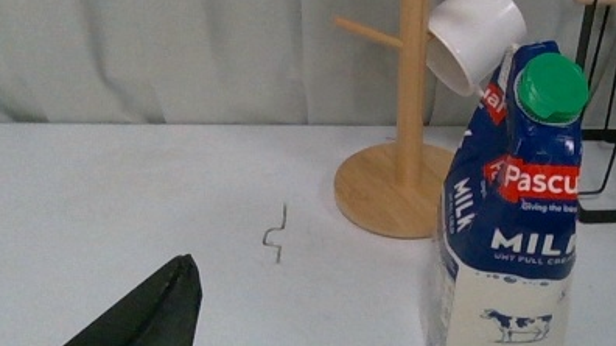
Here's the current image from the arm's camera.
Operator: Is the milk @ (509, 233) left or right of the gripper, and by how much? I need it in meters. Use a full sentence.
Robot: The side offset from the fingertips to the milk @ (509, 233) works out to 0.050 meters to the right.
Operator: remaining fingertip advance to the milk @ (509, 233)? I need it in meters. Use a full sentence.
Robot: In the gripper's forward direction, the gap from the tips to the milk @ (509, 233) measures 0.153 meters.
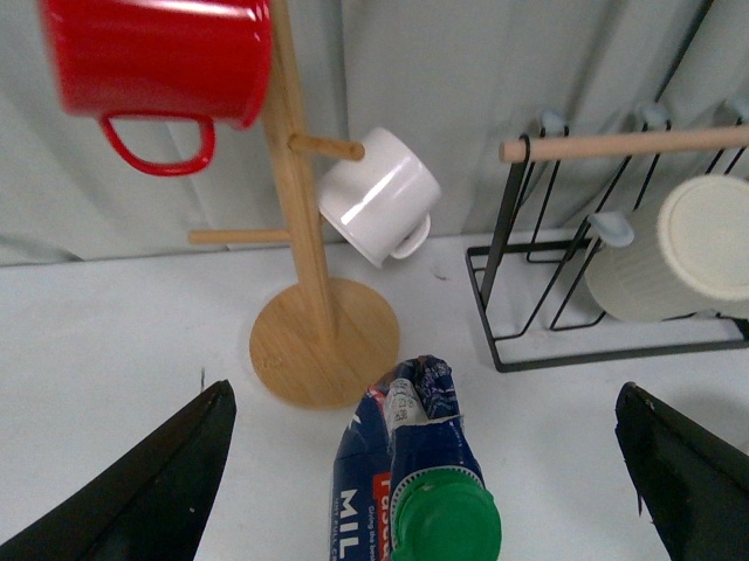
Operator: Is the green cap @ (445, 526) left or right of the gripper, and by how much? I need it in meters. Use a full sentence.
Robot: The side offset from the fingertips to the green cap @ (445, 526) works out to 0.010 meters to the right.
